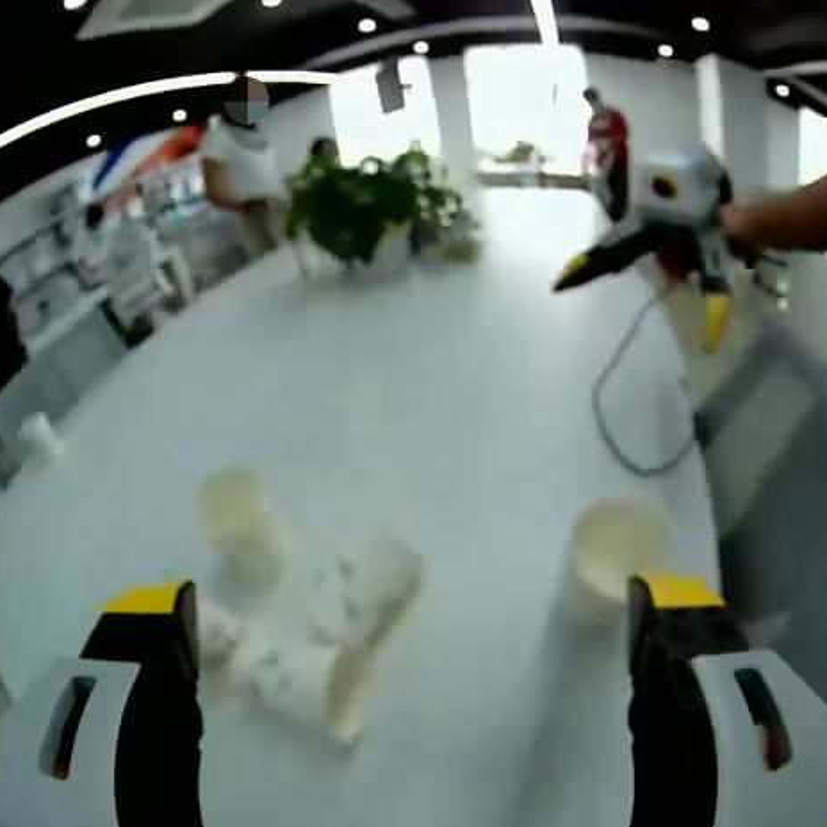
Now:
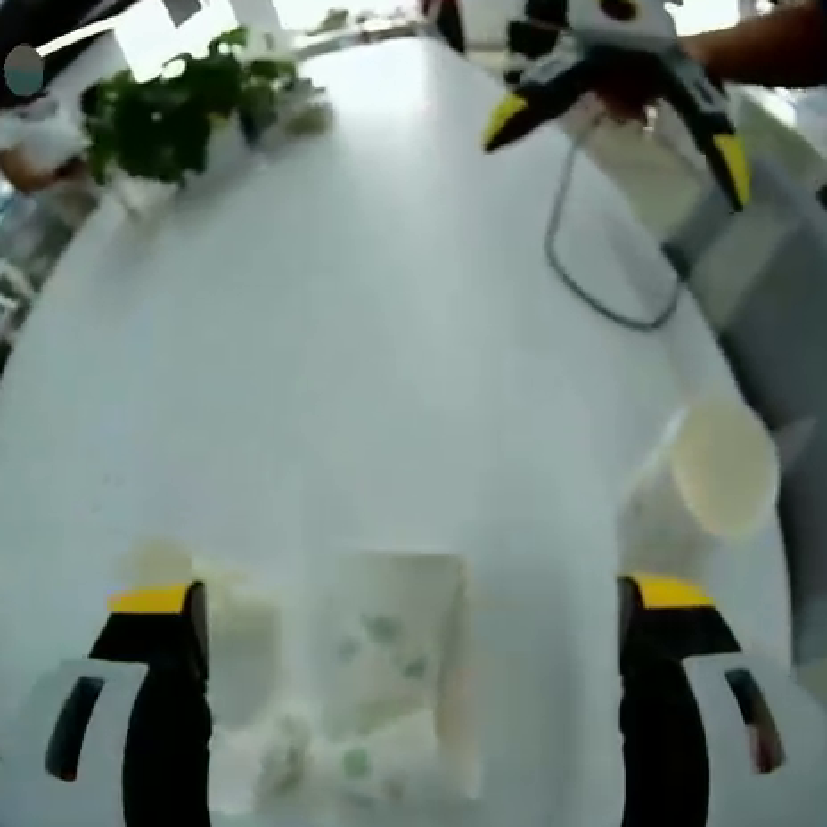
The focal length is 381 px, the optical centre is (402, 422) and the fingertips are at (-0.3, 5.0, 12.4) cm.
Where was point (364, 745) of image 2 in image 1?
[285, 647]
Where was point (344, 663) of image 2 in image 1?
[311, 590]
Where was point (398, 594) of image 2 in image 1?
[368, 553]
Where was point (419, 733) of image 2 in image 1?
[328, 653]
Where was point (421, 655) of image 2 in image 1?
[360, 603]
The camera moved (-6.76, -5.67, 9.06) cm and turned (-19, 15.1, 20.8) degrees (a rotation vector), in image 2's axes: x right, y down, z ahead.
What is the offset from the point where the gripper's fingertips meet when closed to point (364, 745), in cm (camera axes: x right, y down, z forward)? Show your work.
Same point in image 1: (285, 647)
Lens distortion: too large to triangulate
Depth ≈ 13.8 cm
Right of the camera ≈ -1.9 cm
Down from the camera ≈ 16.2 cm
Offset = (right, down, depth) - fingertips = (-1.9, 16.2, 13.8) - (-0.3, 5.0, 12.4) = (-1.6, 11.2, 1.4) cm
If I closed now, would that point be between the fingertips? no
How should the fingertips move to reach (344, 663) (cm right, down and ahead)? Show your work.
Same point in image 1: (311, 590)
Lens distortion: too large to triangulate
Depth ≈ 16.1 cm
Right of the camera ≈ -2.9 cm
Down from the camera ≈ 12.1 cm
Offset = (right, down, depth) - fingertips = (-2.9, 12.1, 16.1) - (-0.3, 5.0, 12.4) = (-2.6, 7.1, 3.7) cm
If I closed now, would that point be between the fingertips? no
